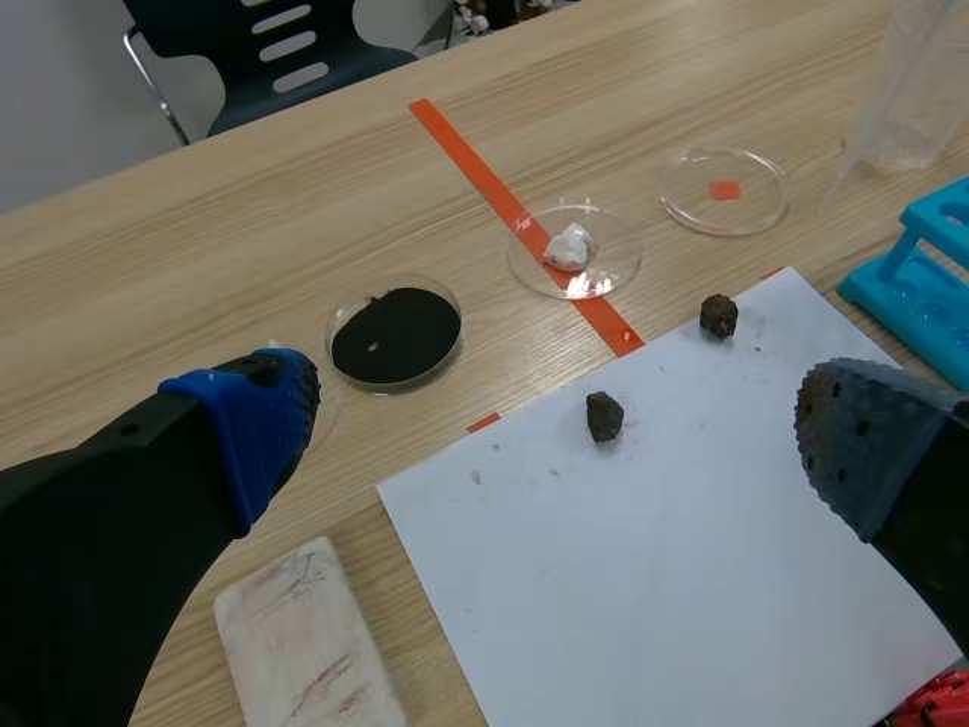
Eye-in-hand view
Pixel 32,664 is 24.4 cm above the work surface.
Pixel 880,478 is 22.3 cm above the work surface.
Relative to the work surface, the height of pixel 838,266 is 0.0 cm.
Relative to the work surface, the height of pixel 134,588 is 23.3 cm.
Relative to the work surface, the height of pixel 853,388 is 22.6 cm.
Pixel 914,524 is 22.3 cm above the work surface.
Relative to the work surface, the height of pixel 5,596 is 25.1 cm.
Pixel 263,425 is 22.1 cm above the work surface.
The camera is 30.6 cm above the work surface.
